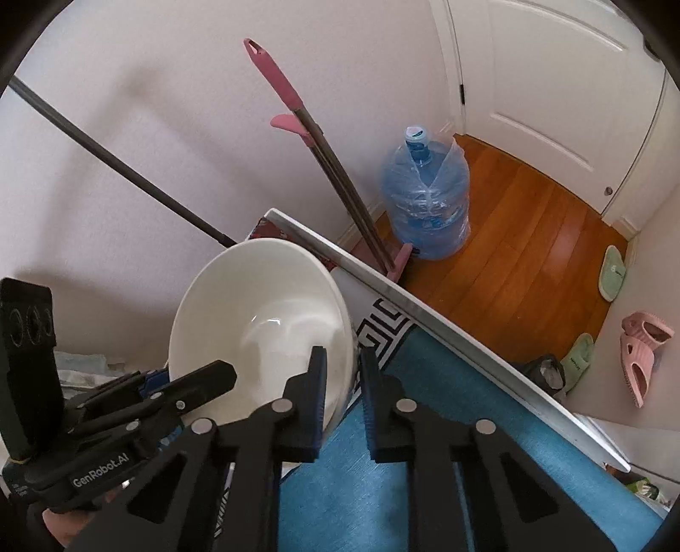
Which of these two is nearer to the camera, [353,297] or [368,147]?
[353,297]

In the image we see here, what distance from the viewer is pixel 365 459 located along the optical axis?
0.112 m

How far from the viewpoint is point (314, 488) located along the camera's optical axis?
4.50 inches

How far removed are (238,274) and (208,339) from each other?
0.050 metres

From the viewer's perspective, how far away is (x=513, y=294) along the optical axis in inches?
28.94

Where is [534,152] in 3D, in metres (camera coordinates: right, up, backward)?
(0.825, 0.567, -0.780)

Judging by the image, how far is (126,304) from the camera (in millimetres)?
462

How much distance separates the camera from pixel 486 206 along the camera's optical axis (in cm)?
85.4

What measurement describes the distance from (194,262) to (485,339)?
852 millimetres

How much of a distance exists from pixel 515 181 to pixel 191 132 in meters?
1.107

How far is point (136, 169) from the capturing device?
1.129 ft

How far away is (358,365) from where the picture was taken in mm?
108

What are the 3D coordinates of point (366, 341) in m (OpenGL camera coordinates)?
(0.014, -0.028, -0.133)

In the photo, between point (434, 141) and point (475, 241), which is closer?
point (434, 141)

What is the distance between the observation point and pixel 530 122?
2.223 feet

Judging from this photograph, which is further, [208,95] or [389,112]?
[389,112]

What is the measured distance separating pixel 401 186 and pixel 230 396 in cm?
60.8

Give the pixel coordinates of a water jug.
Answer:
(427, 204)
